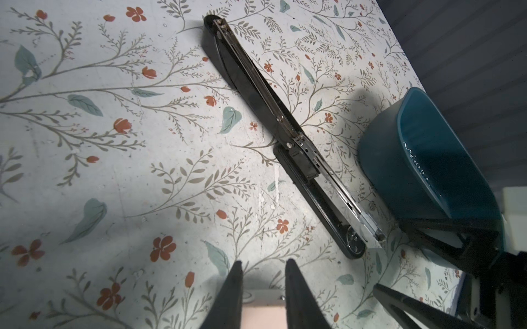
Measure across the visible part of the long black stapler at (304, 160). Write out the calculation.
Actual size ≈ 28.9 cm
Edges: (204, 20), (366, 247)
Size in the image = √((366 - 204)² + (247 - 20)²) = 279 px
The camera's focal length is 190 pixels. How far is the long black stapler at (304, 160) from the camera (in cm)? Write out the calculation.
Depth = focal length · actual size / size in the image = 190 · 28.9 / 279 = 19.7 cm
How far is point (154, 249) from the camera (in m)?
0.13
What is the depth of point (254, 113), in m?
0.21
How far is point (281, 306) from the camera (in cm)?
12.7
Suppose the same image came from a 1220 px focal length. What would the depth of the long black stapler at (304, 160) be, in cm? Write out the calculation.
Depth = focal length · actual size / size in the image = 1220 · 28.9 / 279 = 126.4 cm
